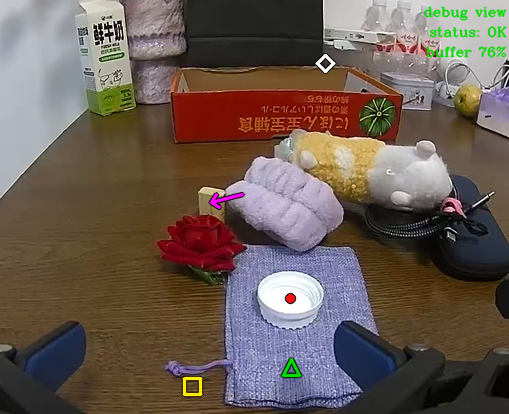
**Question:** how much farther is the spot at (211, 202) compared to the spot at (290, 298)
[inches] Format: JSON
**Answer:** {"answer_in": 3.6}

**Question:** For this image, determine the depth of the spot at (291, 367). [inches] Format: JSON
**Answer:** {"answer_in": 7.9}

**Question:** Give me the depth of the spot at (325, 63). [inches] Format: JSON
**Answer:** {"answer_in": 29.2}

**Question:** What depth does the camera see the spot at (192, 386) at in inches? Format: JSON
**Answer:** {"answer_in": 7.7}

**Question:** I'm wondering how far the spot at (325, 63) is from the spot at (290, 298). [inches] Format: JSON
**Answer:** {"answer_in": 24.5}

